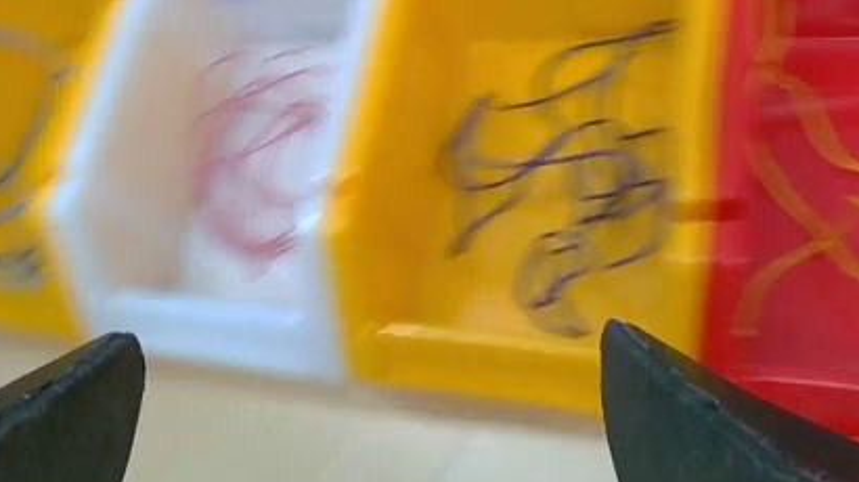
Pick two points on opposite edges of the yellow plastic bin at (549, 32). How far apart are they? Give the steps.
Actual span ~ 11.9 cm
Opposite edges: (348, 134), (714, 155)
Apparent span = sqrt((714 - 348)**2 + (155 - 134)**2) = 367 px
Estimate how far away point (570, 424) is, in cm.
30.5
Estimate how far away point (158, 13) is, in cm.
35.8
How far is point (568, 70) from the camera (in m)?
0.357
